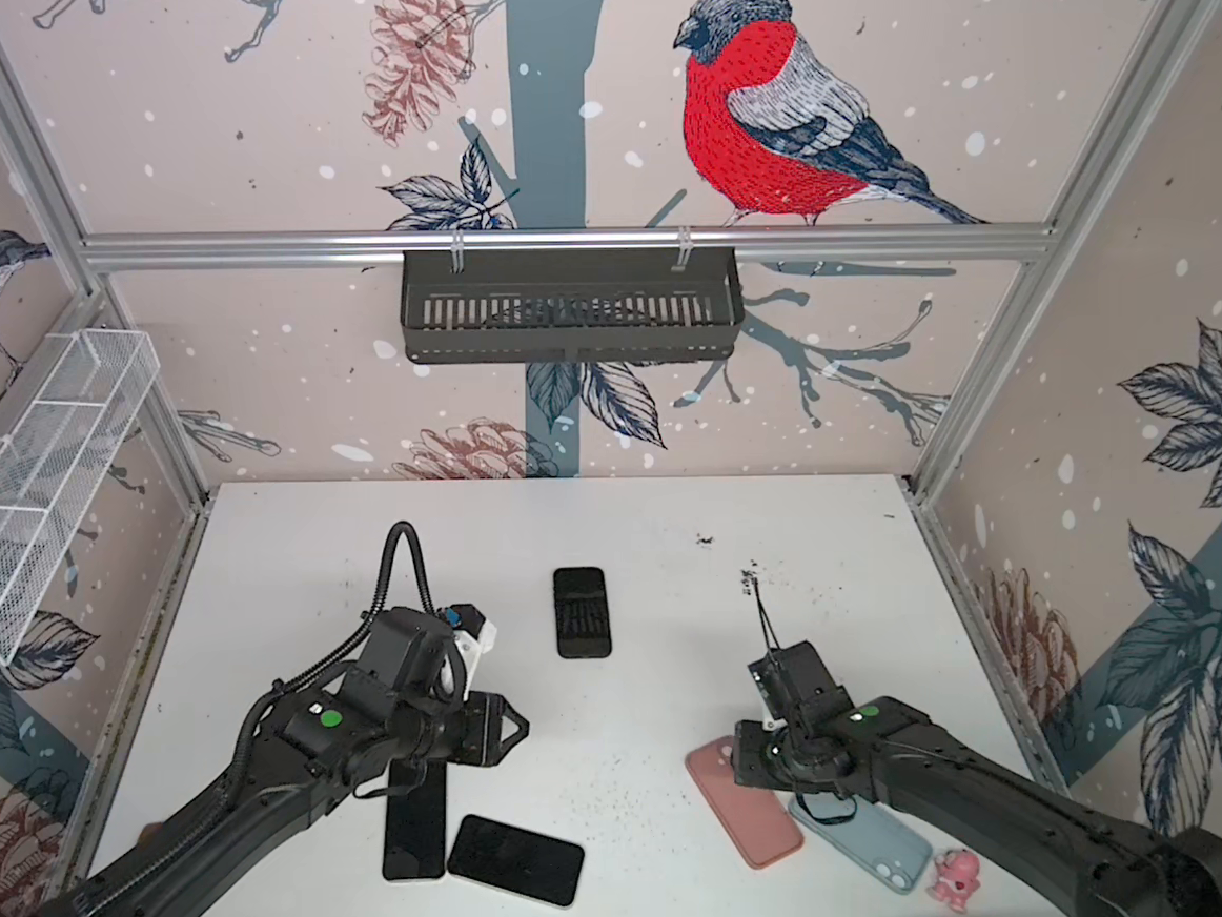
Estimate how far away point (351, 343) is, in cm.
108.0
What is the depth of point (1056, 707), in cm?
97.5
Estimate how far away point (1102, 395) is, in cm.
86.9
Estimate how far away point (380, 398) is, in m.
1.150
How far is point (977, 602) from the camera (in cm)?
114.0
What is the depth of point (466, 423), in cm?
119.4
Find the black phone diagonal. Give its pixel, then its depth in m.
(584, 629), 1.053 m
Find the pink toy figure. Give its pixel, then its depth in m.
(955, 883), 0.815 m
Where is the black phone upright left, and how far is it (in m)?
(415, 831), 0.878 m
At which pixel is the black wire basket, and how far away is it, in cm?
(462, 306), 95.6 cm
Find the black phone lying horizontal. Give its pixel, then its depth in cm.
(514, 869), 83.2 cm
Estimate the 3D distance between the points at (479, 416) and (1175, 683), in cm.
90.6
